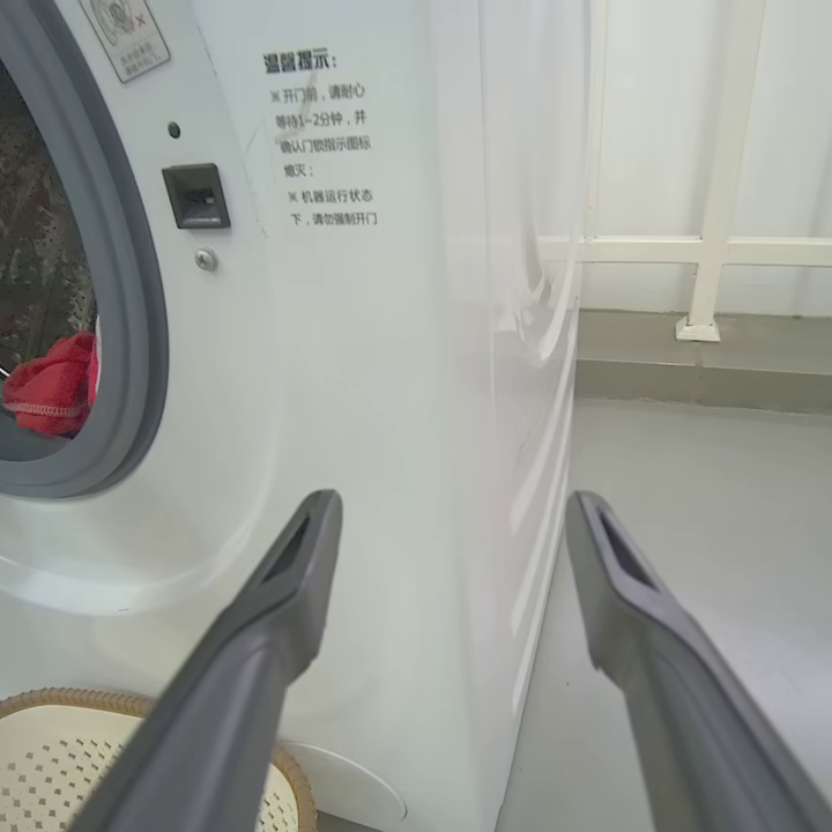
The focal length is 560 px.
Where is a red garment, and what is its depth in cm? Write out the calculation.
Location: (52, 383)
Opposite edges: (50, 350), (50, 433)
Span in pixels = 433 - 350 = 83 px
True span ≈ 5.6 cm
Distance = focal length × true span / span in pixels = 560 × 5.6 / 83 = 37.8 cm
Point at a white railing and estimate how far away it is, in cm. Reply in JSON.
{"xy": [715, 250], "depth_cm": 90.4}
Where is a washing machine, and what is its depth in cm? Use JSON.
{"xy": [253, 186], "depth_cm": 16.5}
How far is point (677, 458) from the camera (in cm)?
83.6
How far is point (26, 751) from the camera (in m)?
0.393
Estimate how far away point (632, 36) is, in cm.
85.0
